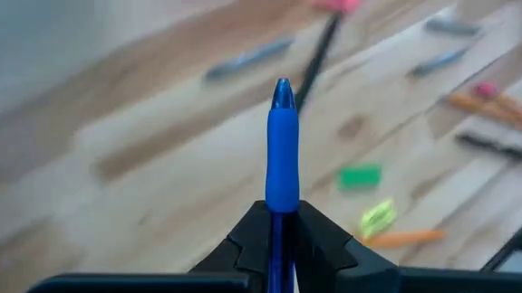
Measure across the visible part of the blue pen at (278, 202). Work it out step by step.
True span ≈ 1.0 cm
Opposite edges: (265, 202), (298, 202)
Span in pixels = 298 - 265 = 33 px
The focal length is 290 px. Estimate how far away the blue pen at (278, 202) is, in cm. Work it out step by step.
Distance = focal length * true span / span in pixels = 290 * 1.0 / 33 = 8.8 cm
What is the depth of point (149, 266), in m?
0.23
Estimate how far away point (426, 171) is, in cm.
33.6
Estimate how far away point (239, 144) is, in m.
0.26
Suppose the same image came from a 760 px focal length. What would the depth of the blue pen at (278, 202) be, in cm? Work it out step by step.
Distance = focal length * true span / span in pixels = 760 * 1.0 / 33 = 23.0 cm
